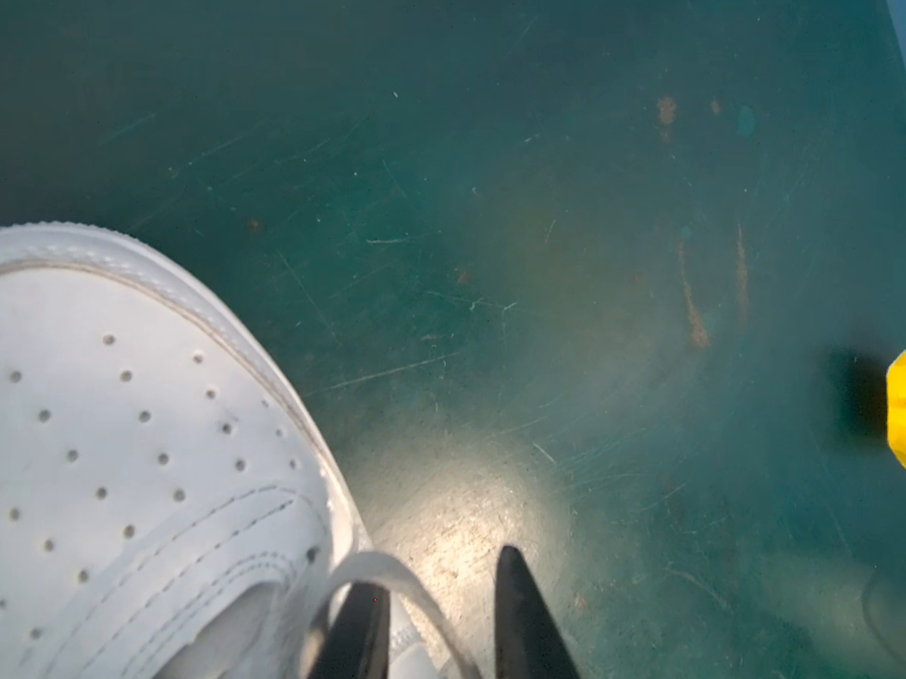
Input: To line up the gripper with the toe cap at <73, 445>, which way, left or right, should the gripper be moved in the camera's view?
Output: left
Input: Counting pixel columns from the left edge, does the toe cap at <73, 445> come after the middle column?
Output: no
